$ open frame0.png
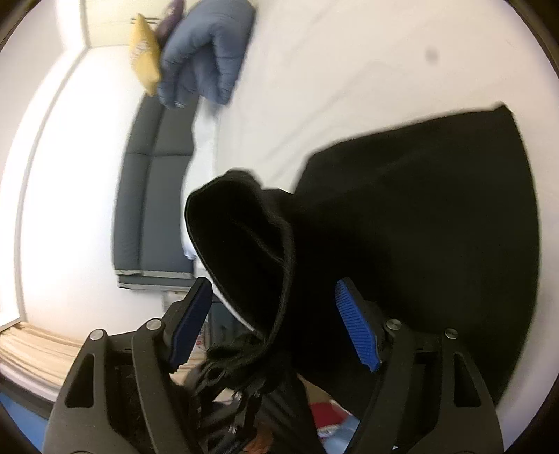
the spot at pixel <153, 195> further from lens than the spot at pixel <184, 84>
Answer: Yes
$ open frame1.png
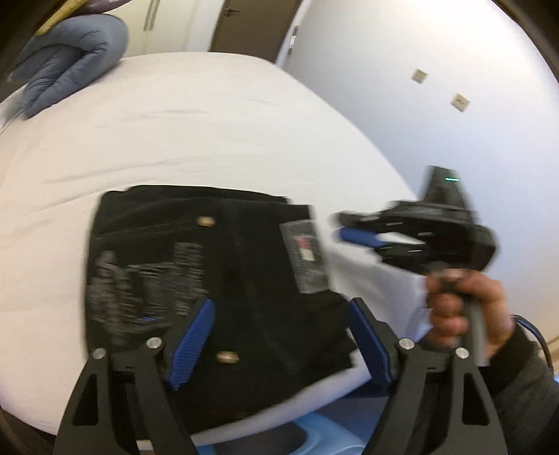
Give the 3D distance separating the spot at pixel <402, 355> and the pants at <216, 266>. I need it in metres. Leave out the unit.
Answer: 0.20
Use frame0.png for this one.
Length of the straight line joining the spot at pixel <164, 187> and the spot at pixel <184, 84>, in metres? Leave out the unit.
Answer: 0.77
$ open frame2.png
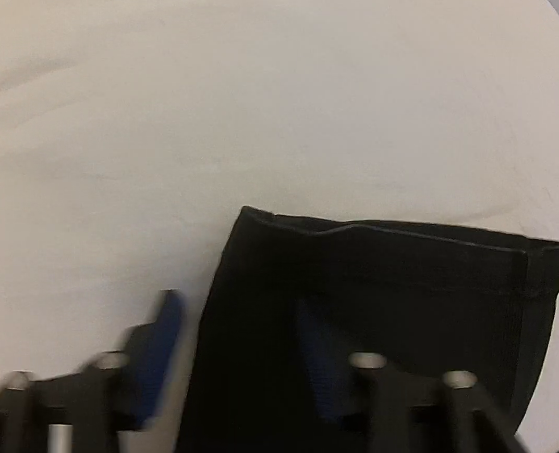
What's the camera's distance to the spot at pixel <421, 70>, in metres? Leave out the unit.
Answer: 0.16
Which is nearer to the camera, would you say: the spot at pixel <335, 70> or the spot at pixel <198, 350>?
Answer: spot at pixel <198, 350>
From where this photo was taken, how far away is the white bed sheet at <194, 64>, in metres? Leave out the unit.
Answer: 0.15
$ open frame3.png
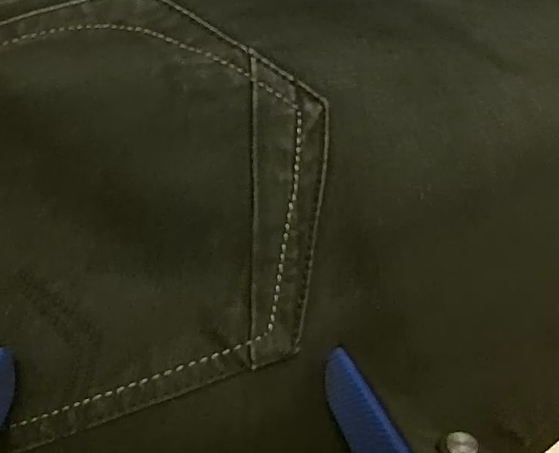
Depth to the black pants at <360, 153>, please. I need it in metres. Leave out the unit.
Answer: 0.14
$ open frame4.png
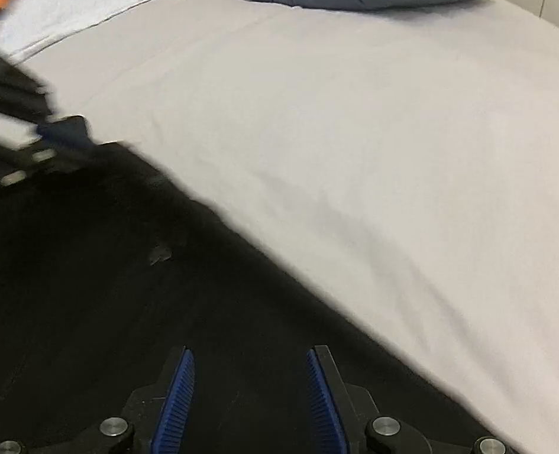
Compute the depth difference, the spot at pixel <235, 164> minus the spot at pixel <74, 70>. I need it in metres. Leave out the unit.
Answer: -0.20
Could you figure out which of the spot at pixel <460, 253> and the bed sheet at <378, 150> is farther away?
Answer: bed sheet at <378, 150>
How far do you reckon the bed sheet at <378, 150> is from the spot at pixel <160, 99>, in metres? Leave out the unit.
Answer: 0.27
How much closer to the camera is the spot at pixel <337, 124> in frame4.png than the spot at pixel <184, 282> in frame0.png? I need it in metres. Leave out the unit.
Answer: 0.98
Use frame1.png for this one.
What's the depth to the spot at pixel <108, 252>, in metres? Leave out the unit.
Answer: 0.18
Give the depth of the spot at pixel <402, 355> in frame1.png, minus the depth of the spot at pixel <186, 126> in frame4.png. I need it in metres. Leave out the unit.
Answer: -0.32
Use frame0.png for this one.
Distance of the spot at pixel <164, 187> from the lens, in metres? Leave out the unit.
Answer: 1.41
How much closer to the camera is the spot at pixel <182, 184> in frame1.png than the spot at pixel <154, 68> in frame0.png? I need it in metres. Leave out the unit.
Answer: 0.45
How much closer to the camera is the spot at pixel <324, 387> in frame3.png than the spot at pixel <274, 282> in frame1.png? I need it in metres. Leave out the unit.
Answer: 0.11
